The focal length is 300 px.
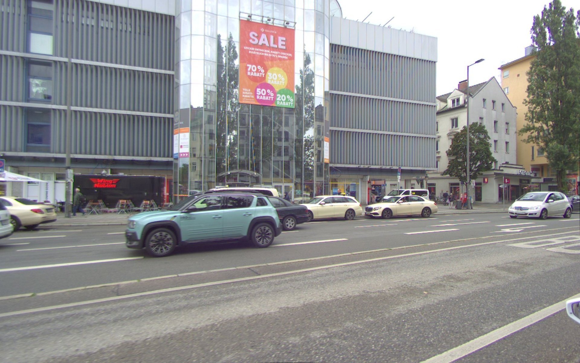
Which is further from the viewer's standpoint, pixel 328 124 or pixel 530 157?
pixel 530 157

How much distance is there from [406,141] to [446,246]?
31737mm

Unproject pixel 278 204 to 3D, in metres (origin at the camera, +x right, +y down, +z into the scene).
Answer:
(-0.41, 0.60, 8.70)

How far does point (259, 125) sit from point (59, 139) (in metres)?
17.6

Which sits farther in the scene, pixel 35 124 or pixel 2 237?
pixel 35 124

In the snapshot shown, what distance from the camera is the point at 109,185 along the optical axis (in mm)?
22534

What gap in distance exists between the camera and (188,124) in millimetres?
23489

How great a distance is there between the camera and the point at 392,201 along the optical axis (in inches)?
745

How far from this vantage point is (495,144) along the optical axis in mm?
50665

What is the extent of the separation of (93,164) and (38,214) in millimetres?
15824

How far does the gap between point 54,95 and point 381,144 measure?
3312 cm

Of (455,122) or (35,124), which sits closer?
(35,124)

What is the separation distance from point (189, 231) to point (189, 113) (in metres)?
18.2

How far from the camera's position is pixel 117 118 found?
1072 inches

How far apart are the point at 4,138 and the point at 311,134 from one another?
2549cm

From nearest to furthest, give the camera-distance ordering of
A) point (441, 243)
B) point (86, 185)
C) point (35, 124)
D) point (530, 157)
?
point (441, 243) < point (86, 185) < point (35, 124) < point (530, 157)

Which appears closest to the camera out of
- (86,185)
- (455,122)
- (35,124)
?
(86,185)

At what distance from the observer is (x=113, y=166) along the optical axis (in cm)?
2733

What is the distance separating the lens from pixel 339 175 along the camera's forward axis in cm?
3564

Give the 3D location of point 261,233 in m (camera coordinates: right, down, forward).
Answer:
(-0.85, 1.33, 8.29)

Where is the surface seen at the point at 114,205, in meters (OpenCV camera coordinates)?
(-13.59, 1.62, 22.69)

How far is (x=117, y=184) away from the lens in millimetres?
22677

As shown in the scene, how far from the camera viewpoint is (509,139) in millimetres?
52663
